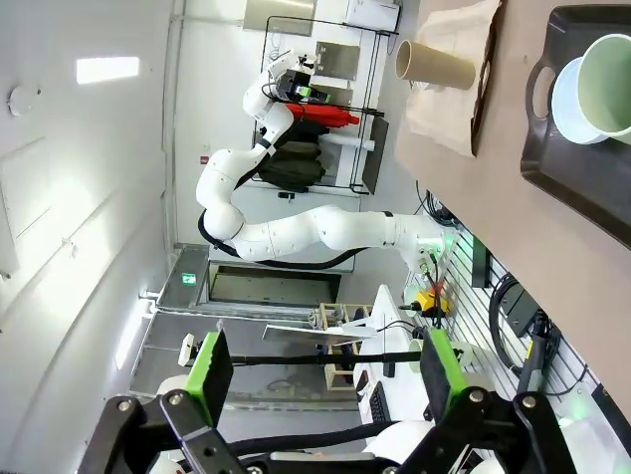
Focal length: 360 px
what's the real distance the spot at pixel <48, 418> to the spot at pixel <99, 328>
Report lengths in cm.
88.7 centimeters
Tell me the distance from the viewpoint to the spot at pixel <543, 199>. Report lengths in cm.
47.7 centimeters
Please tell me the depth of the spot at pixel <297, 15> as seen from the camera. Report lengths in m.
3.488 meters
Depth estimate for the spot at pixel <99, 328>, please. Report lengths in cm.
232.0 centimeters
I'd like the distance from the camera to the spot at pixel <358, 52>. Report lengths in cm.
382.3 centimeters
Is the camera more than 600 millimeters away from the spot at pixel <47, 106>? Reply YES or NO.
YES
